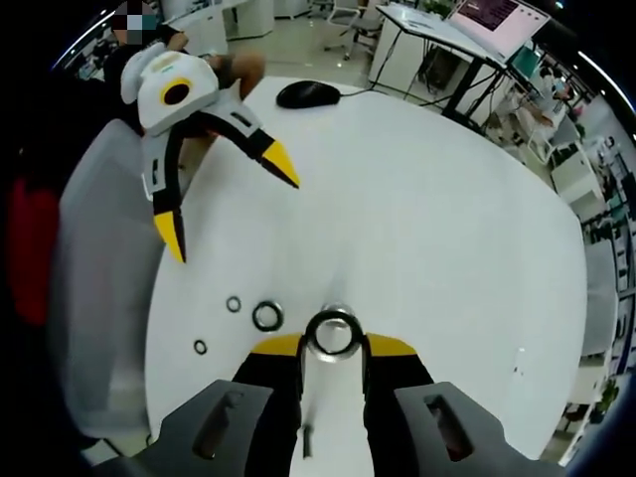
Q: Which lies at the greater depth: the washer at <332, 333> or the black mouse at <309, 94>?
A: The black mouse
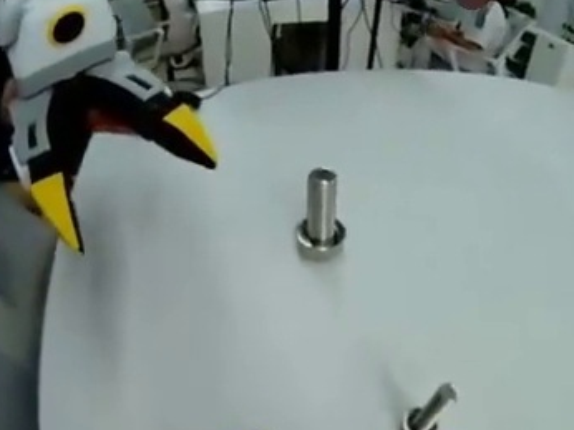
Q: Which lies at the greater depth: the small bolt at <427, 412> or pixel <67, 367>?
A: Pixel <67, 367>
